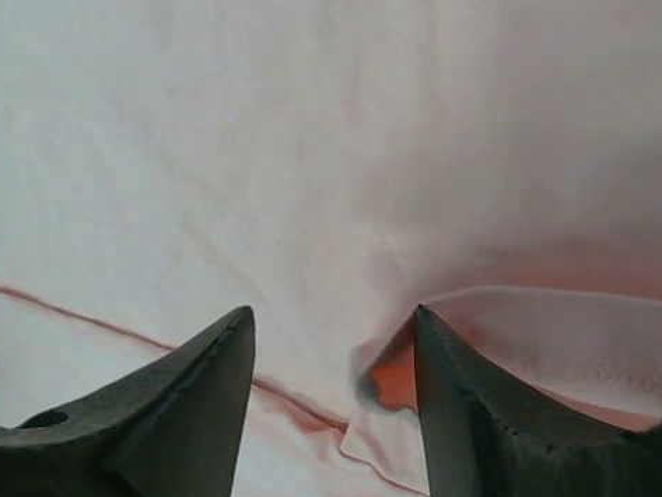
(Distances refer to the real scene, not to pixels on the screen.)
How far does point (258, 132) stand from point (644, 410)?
0.147m

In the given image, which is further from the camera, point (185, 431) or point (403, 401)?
point (403, 401)

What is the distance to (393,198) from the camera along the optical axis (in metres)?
0.170

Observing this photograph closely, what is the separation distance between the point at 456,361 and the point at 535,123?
0.075 meters

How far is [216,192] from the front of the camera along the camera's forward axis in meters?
0.205

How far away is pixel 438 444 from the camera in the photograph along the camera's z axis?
0.103 meters

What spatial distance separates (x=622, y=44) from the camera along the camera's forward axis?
0.128 m

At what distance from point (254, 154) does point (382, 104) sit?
52 mm

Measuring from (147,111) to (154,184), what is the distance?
2.8 centimetres

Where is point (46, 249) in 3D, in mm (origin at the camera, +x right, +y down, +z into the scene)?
(-138, 1, 270)

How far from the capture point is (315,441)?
0.736 feet

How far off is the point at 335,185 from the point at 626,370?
10.3 cm

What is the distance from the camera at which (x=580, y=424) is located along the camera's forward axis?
7.0 cm

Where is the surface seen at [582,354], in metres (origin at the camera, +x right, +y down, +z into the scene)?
(0.074, 0.031, 0.158)

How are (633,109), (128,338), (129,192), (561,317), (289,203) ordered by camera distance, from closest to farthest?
(633,109) < (561,317) < (289,203) < (129,192) < (128,338)

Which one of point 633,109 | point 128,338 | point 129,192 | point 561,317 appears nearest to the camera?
point 633,109

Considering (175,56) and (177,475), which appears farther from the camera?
(175,56)

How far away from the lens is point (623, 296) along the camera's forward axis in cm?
14.7

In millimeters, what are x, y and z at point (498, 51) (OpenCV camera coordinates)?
(44, -51, 142)

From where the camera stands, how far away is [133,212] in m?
0.231

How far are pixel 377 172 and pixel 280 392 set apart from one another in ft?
0.343

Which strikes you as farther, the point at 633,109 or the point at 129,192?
the point at 129,192

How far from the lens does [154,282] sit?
23.9 centimetres
